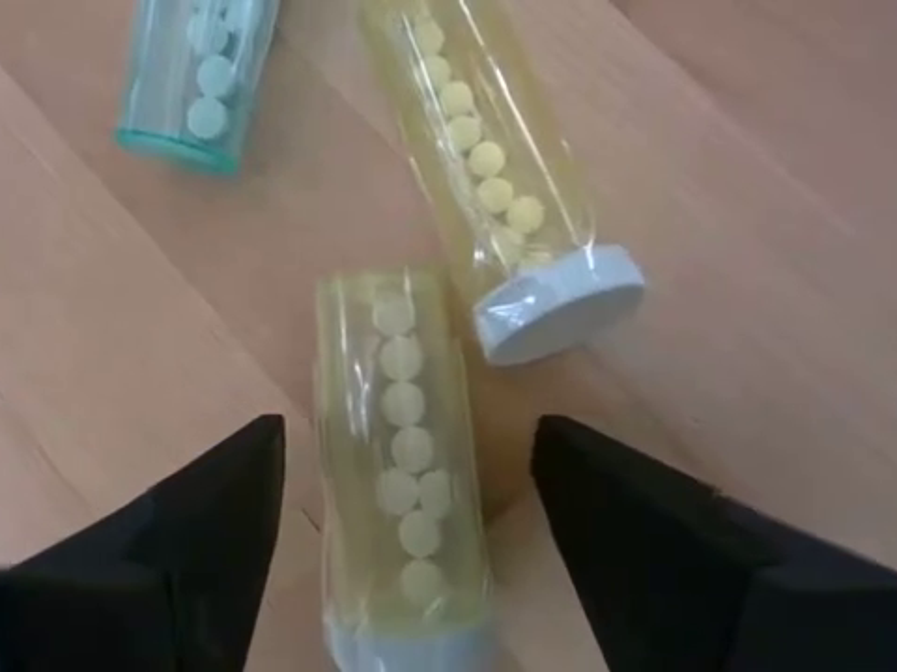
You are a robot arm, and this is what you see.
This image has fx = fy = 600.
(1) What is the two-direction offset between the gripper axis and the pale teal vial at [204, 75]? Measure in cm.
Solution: 3.9 centimetres to the left, 6.1 centimetres up.
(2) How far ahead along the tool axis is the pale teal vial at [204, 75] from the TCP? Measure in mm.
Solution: Approx. 17 millimetres.
